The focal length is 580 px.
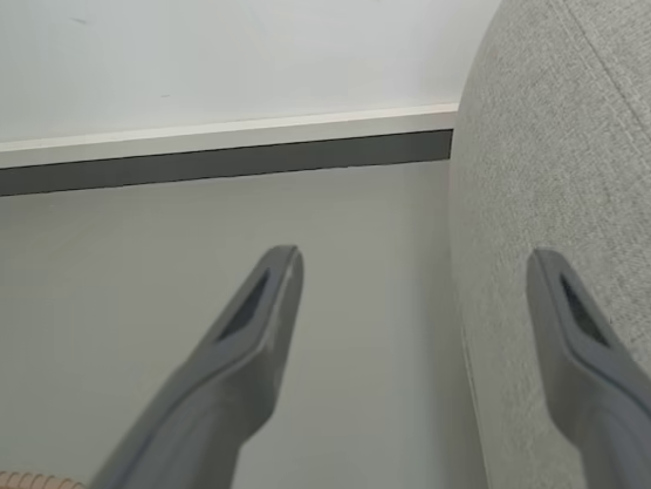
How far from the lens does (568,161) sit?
176mm

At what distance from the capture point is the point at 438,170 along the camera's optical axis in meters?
0.631

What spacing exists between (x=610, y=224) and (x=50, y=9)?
1.784 feet

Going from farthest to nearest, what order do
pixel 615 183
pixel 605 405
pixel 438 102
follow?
1. pixel 438 102
2. pixel 615 183
3. pixel 605 405

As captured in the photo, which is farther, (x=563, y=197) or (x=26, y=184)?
(x=26, y=184)

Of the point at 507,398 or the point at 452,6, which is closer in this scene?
the point at 507,398

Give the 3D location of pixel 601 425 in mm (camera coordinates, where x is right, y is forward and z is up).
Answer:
(35, 69, -23)

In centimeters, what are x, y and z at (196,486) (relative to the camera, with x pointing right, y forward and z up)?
(-1.5, 7.1, -2.8)

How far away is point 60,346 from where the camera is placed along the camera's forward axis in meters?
0.533

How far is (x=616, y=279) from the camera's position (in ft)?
0.476

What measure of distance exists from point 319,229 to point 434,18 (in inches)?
9.27

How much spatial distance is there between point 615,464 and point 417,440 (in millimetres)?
388

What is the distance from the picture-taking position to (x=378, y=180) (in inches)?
24.95

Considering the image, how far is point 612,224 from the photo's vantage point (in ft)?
0.499

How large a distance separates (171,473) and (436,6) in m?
0.524

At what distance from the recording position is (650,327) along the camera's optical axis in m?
0.131

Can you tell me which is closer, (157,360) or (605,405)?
(605,405)

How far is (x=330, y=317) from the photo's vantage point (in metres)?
0.519

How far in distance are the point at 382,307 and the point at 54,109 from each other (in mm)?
389

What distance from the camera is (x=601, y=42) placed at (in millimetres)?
185

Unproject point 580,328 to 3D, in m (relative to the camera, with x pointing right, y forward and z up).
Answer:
(0.039, 0.084, -0.013)

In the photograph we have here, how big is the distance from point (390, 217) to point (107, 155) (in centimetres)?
30.6

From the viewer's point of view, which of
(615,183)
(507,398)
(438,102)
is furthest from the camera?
(438,102)
